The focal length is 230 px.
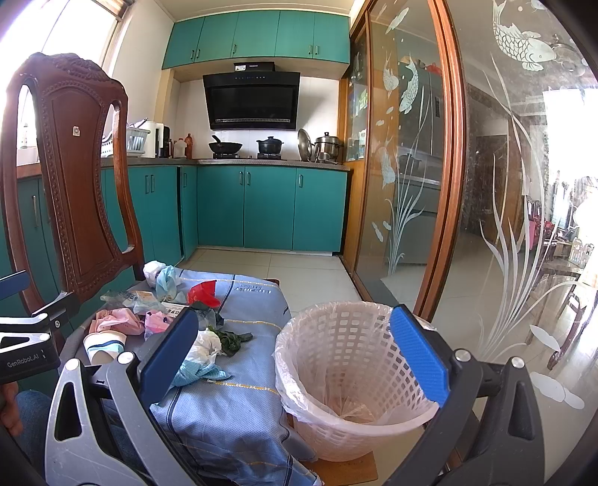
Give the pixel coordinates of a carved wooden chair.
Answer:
(75, 168)

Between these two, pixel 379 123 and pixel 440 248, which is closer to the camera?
pixel 440 248

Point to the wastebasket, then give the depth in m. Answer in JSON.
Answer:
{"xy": [348, 359], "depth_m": 0.426}

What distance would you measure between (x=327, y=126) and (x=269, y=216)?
1157mm

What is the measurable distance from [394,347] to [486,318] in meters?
0.288

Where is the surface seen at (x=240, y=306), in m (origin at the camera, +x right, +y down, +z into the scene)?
(-0.122, 0.139, 0.475)

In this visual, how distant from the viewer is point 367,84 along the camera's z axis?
1386 millimetres

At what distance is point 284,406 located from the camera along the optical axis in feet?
0.804

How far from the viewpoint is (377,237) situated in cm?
122.6

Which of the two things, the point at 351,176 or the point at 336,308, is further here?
the point at 351,176

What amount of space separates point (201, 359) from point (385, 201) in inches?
43.68

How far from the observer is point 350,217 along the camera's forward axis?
1.856m

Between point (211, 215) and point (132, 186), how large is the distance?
0.958 meters

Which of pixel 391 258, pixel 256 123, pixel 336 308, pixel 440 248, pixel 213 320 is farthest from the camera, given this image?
pixel 256 123

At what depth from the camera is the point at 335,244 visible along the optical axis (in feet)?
6.563

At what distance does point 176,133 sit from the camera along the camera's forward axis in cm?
207.8

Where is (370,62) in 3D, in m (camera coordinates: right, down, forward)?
(0.511, -1.232, 1.161)

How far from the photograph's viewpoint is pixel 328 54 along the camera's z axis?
1540 mm

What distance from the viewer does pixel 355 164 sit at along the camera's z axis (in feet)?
5.852
